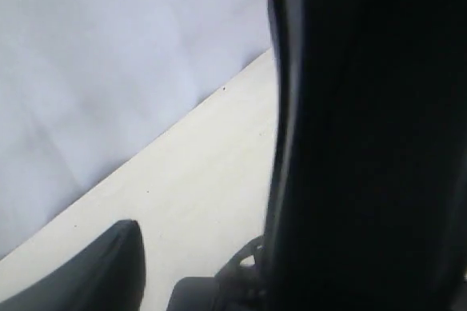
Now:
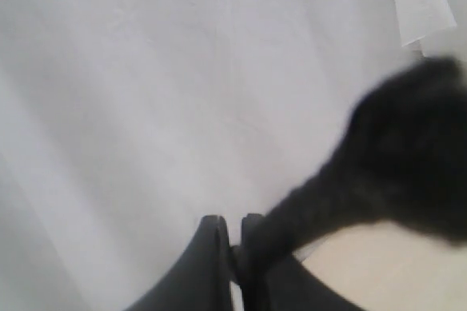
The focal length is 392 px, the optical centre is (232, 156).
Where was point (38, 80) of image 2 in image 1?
out of view
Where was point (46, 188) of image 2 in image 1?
out of view
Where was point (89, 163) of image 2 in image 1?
out of view
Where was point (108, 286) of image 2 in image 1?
out of view
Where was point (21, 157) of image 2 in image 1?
out of view
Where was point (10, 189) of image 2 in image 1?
out of view
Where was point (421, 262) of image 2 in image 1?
[250, 146]
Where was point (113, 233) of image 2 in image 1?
out of view
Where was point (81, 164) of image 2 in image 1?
out of view
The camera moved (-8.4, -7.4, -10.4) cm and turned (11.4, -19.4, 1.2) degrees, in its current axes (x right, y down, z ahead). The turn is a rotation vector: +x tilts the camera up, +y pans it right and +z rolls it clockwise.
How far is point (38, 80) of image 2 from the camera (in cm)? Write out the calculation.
In image 1: out of view, so can't triangulate
Estimated depth ≈ 50.3 cm
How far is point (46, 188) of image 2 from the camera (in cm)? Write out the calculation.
In image 1: out of view, so can't triangulate
Estimated depth ≈ 51.2 cm
